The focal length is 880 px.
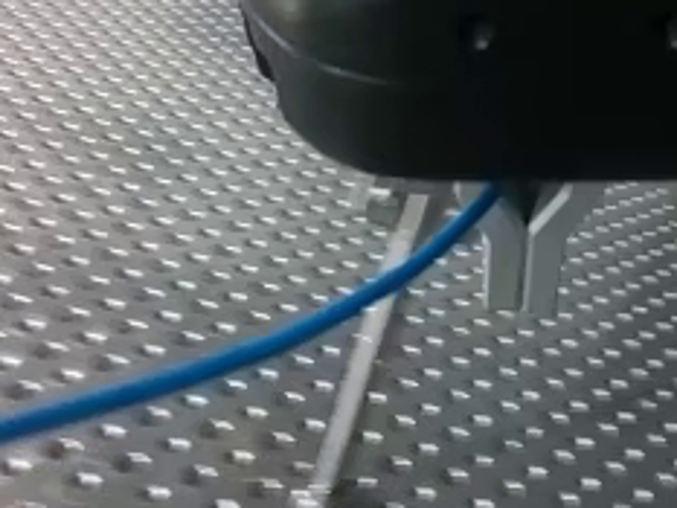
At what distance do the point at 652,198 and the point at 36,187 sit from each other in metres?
0.33

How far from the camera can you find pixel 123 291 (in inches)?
13.40

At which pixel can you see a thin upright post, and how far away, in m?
(358, 367), 0.245 m

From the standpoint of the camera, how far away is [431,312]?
14.62 inches

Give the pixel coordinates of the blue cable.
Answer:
(190, 375)

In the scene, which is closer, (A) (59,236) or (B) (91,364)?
(B) (91,364)

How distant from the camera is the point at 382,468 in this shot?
295mm

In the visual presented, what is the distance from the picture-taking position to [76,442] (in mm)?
278

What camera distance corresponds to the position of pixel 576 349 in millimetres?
367

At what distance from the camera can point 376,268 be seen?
387 mm

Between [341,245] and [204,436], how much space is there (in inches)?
5.06

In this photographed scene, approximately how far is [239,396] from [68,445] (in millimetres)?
56

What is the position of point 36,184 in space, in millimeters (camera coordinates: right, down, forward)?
(-125, -29, 392)

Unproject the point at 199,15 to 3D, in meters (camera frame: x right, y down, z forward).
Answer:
(-0.089, -0.155, 0.590)

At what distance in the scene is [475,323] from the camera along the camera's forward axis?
371mm

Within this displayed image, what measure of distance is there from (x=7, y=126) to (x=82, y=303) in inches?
5.20

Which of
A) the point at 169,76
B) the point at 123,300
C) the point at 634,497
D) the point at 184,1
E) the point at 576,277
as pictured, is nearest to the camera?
the point at 634,497

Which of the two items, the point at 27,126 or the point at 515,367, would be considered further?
the point at 27,126

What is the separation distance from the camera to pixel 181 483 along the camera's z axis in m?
0.27
